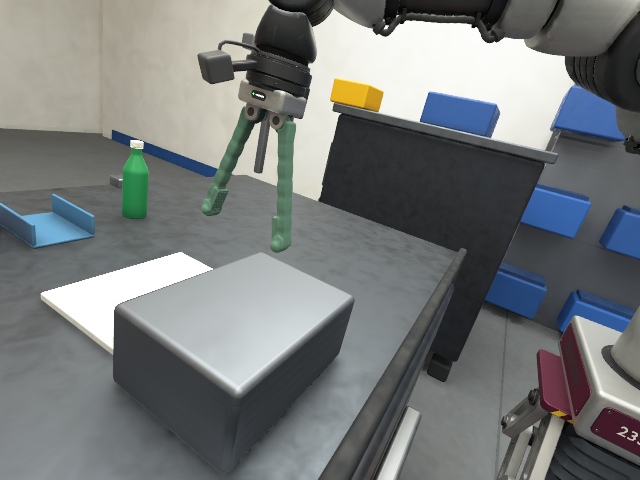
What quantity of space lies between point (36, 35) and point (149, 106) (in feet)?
6.02

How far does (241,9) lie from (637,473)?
17.578 feet

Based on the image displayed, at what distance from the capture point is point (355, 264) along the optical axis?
1068mm

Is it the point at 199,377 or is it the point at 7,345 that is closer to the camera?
the point at 199,377

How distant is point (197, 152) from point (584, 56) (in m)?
5.59

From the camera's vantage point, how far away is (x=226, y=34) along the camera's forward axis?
183.49 inches

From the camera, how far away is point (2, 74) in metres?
5.12

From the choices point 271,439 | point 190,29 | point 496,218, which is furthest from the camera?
point 190,29

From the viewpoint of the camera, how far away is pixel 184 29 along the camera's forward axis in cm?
498.8

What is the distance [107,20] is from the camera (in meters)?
5.72

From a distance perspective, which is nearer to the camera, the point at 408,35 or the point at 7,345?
the point at 7,345

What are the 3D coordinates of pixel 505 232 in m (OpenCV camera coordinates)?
(0.924, -0.037, 1.736)

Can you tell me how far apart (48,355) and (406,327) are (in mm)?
660

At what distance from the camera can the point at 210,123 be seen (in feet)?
16.79

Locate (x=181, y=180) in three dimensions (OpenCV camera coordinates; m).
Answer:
(-0.594, -0.255, 1.494)

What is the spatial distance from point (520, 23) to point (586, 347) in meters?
0.56

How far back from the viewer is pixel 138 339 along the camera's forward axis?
42.9 cm

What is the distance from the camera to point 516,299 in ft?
9.76

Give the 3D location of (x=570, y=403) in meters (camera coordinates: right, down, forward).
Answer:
(0.408, 0.266, 0.568)

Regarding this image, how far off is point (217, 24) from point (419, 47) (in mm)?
2815

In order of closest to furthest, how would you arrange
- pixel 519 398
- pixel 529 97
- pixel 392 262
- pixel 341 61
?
pixel 392 262
pixel 519 398
pixel 529 97
pixel 341 61

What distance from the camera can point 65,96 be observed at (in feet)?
19.35
